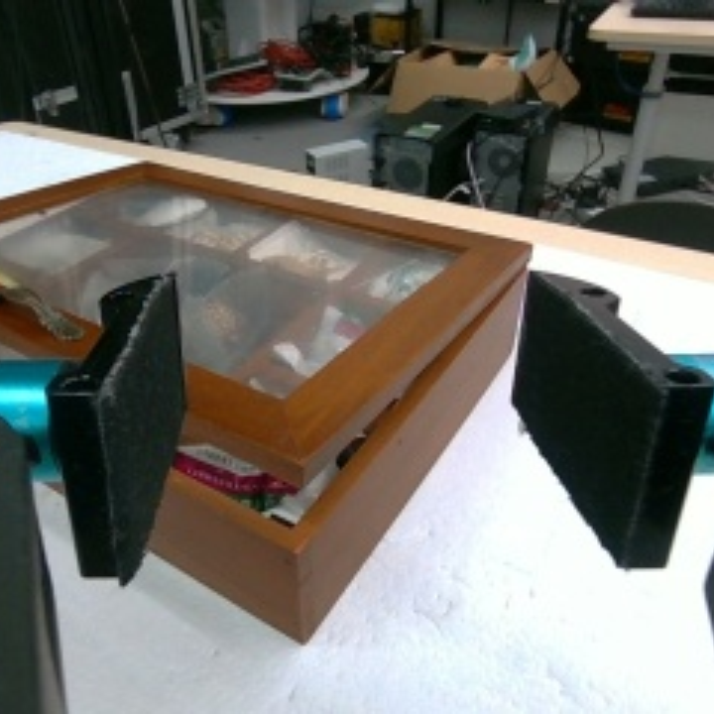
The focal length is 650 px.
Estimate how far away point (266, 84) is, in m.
2.799
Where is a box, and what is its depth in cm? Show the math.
Pixel: (447, 66)
Edges: (389, 78), (568, 71)
Apparent size = √((568 - 389)² + (78 - 71)²) = 179 px
Actual size ≈ 64.2 cm
Distance = focal length · actual size / apparent size = 650 · 64.2 / 179 = 233.1 cm
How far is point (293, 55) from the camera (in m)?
2.767
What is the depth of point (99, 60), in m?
1.747
